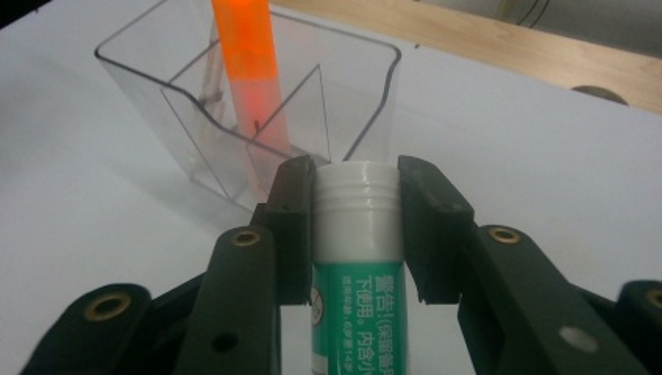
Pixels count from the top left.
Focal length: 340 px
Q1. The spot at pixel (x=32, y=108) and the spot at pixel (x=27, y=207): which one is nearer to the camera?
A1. spot at pixel (x=27, y=207)

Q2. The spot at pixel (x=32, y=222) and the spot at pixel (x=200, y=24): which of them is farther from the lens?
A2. spot at pixel (x=32, y=222)

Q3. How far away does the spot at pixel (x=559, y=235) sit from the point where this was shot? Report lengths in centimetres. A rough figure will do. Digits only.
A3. 20

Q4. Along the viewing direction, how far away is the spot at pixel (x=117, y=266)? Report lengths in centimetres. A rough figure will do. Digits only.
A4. 20

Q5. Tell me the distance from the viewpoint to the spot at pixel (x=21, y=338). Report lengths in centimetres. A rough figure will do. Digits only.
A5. 18

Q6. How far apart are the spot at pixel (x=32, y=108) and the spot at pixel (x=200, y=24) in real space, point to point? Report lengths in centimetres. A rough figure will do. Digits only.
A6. 21

